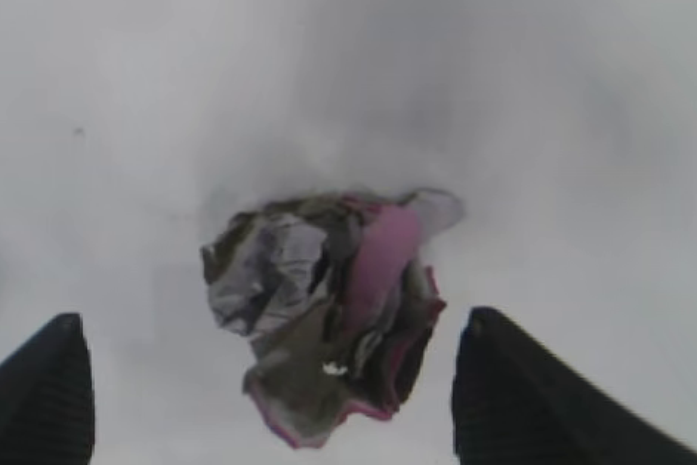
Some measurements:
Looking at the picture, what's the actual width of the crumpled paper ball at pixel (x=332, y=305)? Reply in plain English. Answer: To fit around the crumpled paper ball at pixel (x=332, y=305), the fingers should spread 3.8cm.
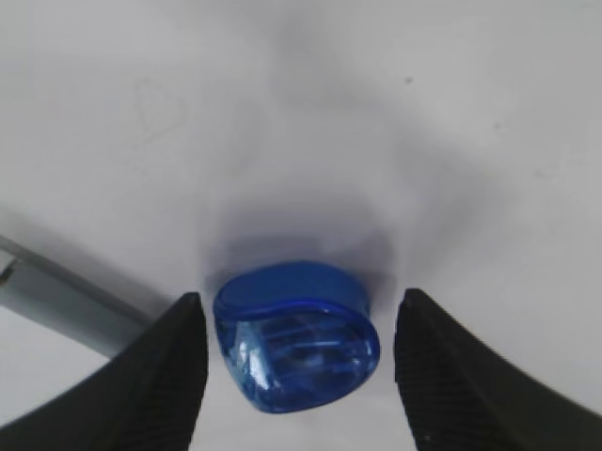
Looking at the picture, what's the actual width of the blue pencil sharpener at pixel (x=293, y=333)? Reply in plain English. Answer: To fit around the blue pencil sharpener at pixel (x=293, y=333), the fingers should spread 3.6cm.
